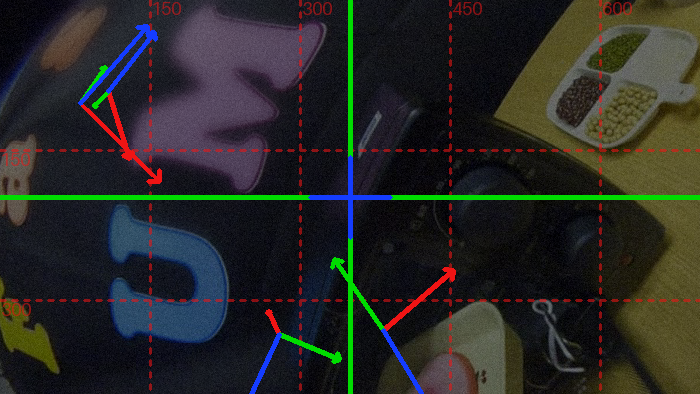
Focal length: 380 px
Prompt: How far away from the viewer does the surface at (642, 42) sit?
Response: Roughly 26.7 cm

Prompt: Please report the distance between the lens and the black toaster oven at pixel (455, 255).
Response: Roughly 17.4 cm

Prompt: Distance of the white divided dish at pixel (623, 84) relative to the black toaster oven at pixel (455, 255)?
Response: Roughly 26.4 cm

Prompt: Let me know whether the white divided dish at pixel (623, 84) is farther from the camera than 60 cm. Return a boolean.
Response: False

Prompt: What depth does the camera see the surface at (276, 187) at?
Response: Roughly 72.3 cm

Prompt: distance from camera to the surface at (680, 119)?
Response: Roughly 21.2 cm

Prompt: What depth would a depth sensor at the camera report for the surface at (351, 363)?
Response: Roughly 20.1 cm

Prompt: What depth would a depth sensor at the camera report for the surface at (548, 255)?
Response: Roughly 17.4 cm

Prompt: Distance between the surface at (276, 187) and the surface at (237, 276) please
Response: Roughly 22.1 cm

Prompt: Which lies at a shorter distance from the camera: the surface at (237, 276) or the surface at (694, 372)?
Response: The surface at (694, 372)

